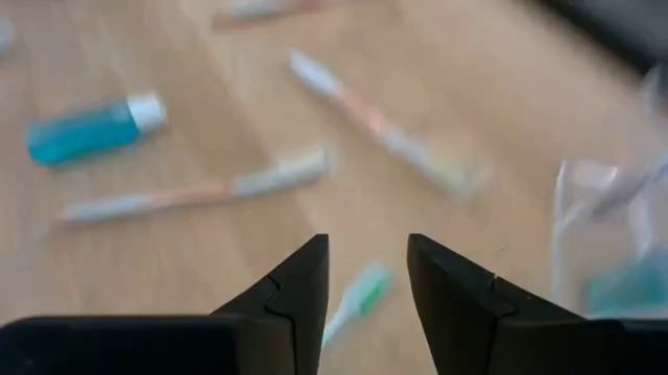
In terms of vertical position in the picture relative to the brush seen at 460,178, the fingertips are further down.
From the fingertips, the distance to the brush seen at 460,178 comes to 14.9cm.
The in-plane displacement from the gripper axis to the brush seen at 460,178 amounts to 7.6cm right and 2.0cm down.
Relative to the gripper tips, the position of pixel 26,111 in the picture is higher.
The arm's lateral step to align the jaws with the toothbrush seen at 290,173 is 4.1cm left.
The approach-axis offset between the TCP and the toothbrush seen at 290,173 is 12.3cm.
